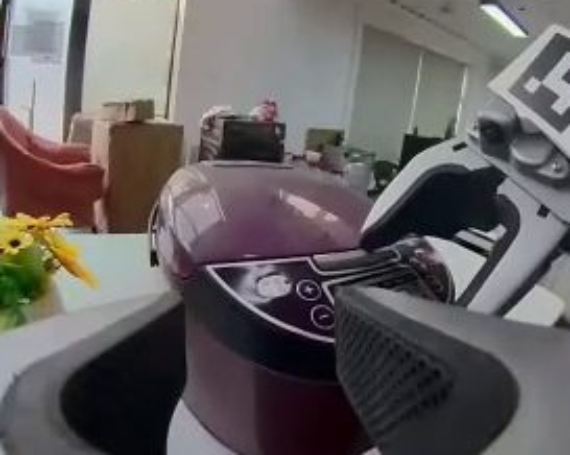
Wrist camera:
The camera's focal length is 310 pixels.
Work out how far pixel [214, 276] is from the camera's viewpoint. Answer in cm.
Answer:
22.2 centimeters.
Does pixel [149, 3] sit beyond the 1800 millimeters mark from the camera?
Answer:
Yes.
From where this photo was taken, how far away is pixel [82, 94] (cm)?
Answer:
245.0 centimeters.
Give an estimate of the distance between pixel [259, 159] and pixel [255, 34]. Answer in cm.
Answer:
147.5 centimeters.
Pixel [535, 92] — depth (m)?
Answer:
0.158 meters.
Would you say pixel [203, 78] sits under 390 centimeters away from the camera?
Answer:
Yes.
